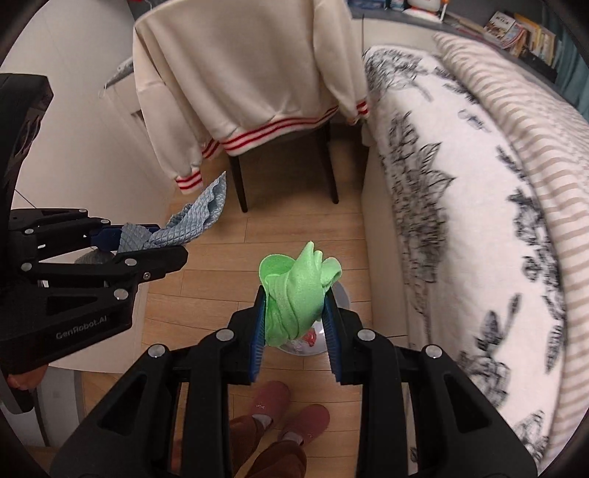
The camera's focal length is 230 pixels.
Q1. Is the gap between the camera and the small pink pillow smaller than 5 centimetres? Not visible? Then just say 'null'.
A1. null

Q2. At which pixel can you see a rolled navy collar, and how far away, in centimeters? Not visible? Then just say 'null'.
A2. null

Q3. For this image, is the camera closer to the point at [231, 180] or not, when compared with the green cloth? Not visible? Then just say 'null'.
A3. Nope.

